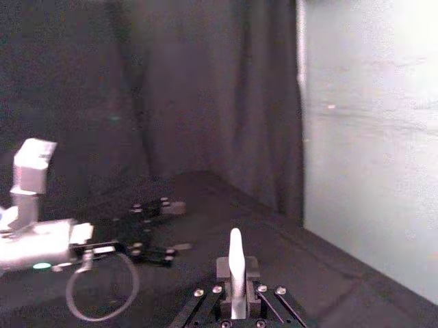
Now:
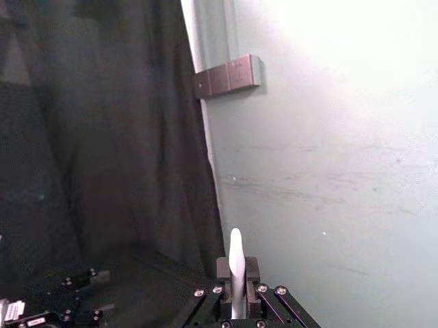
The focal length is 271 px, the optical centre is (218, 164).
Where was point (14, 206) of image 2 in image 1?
[85, 121]
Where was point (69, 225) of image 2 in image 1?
[140, 146]
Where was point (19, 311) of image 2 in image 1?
[86, 235]
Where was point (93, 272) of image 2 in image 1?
[165, 202]
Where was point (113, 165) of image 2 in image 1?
[186, 83]
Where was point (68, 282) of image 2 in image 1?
[137, 209]
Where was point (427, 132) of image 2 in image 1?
out of view
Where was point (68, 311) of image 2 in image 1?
[137, 245]
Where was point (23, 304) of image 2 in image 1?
[91, 227]
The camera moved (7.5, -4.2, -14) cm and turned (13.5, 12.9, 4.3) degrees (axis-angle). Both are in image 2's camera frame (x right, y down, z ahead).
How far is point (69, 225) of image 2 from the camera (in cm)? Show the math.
In image 1: (140, 146)
Lens distortion: small
With the camera's turn undone = (140, 146) rotated by (-13.5, -12.9, -4.3) degrees = (67, 221)
Disparity in y = 221 - 225 = -4 px, too small to triangulate
Depth by eye ~ 85.9 cm
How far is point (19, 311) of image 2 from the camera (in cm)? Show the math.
In image 1: (86, 235)
Lens distortion: small
With the camera's turn undone = (86, 235) rotated by (-13.5, -12.9, -4.3) degrees = (-12, 344)
Disparity in y = 344 - 311 = 33 px
Pixels from centre = 344 - 164 = 180 px
Depth = (focal length * move down - pixels from centre * move ahead) / disparity = (271 * (-4.2) - 180 * (-14)) / 33 = (-1138.2 - (-2520)) / 33 = 1381.8 / 33 = 41.9 cm
